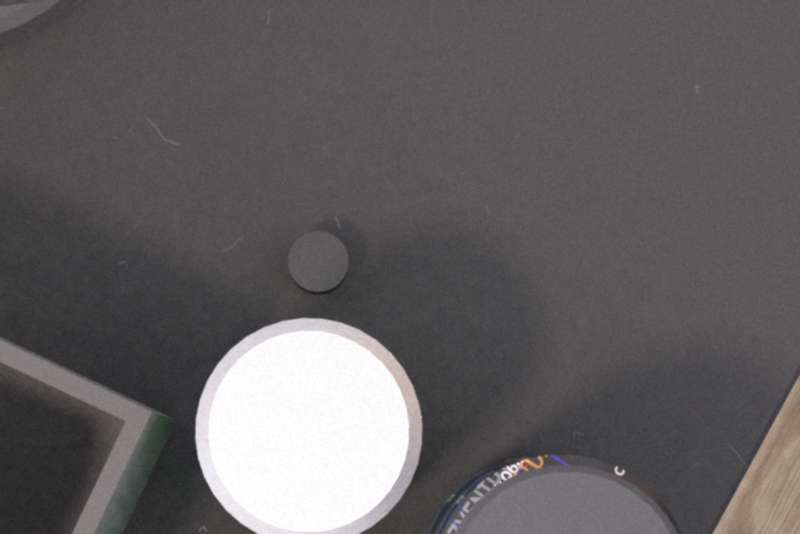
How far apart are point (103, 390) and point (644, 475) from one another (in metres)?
0.209

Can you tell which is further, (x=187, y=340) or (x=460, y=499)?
(x=187, y=340)

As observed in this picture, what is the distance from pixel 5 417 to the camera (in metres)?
0.940

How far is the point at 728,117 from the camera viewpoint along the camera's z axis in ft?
3.134

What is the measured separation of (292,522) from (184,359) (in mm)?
138

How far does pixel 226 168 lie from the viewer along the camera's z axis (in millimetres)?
951

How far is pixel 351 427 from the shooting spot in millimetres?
823

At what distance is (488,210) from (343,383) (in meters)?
0.145

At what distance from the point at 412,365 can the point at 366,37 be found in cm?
11.1

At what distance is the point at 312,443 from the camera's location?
2.699ft

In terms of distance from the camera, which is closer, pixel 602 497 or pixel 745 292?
pixel 602 497

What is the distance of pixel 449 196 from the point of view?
37.45 inches

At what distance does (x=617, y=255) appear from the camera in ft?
3.120

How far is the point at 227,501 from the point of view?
0.823 metres

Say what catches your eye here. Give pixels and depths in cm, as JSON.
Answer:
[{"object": "can", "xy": [308, 430], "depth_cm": 82.3}]

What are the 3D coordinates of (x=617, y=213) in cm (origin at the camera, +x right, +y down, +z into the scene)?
(7.3, -1.8, 95.2)

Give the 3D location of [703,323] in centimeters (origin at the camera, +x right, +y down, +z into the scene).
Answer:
(10.2, 1.9, 95.0)
